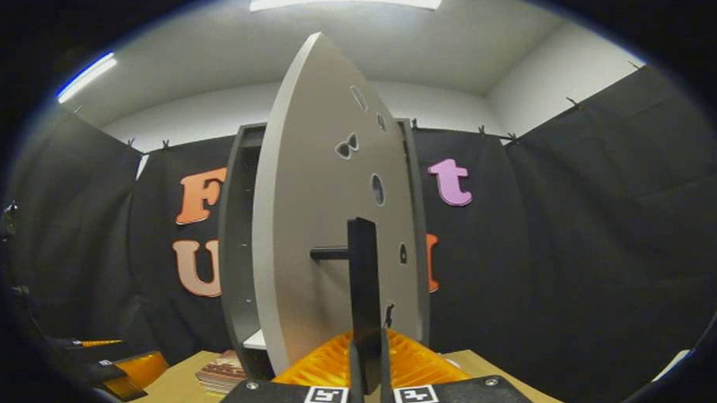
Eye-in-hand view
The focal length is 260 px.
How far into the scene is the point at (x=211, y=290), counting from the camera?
I'd say 86.4 cm.
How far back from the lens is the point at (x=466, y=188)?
Estimated at 117.3 cm.
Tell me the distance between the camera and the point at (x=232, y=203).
48.3 cm, roughly.
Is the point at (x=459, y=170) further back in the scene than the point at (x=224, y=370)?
yes
